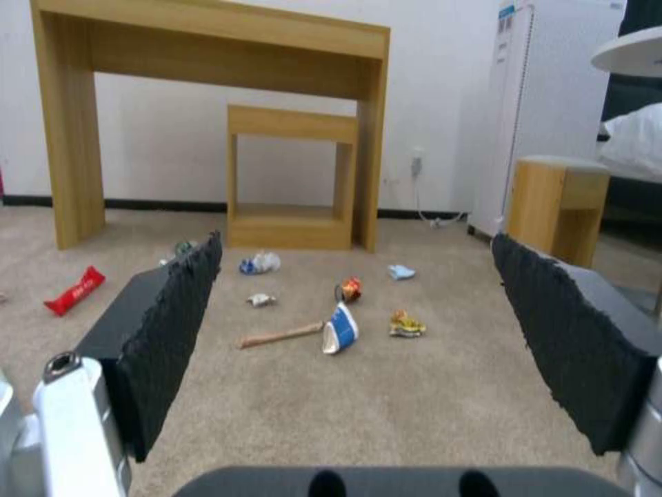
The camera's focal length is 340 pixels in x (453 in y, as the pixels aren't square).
Input: From this vantage point, how far off is the point at (325, 156)? No need to be exact.
Output: around 2.1 m
Input: I'd like the distance from the camera to the blue-white cup at (340, 328). No need to be exact.
Output: around 0.9 m
Input: Tell me the distance from the viewpoint to the point at (49, 128). No need to be exact.
Output: around 1.2 m
